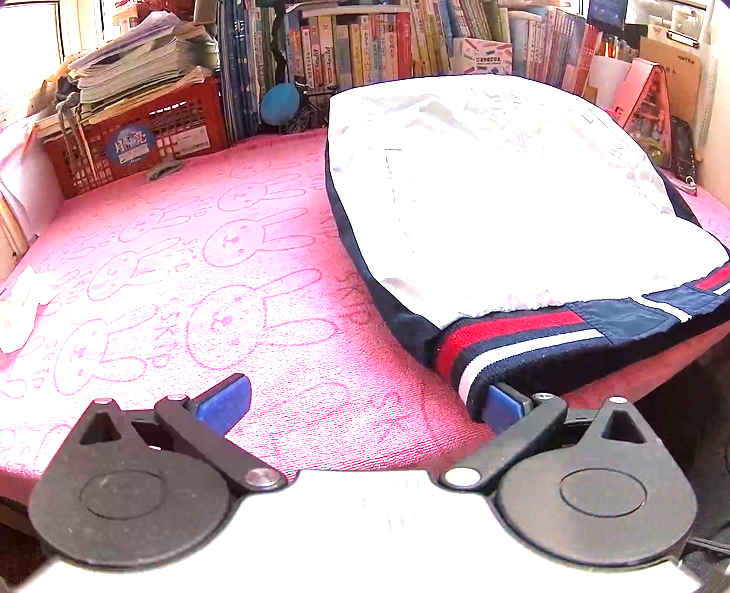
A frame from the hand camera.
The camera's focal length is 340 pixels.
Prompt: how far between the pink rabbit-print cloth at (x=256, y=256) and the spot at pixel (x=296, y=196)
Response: 11.1 cm

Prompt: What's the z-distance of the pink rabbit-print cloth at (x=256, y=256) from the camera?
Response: 27.2 cm

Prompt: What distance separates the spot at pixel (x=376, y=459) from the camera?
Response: 14.9 cm

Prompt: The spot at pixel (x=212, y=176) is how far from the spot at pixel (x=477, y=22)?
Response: 63.1 cm

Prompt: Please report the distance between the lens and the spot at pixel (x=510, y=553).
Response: 3.7 cm

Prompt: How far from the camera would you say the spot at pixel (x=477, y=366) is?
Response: 13.7 cm

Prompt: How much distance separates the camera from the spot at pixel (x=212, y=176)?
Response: 43.1 cm

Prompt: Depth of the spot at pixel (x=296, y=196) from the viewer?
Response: 35.3 cm

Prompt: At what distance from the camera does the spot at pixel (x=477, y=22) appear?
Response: 53.0 cm

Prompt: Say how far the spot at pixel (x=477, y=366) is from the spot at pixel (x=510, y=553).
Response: 10.4 cm

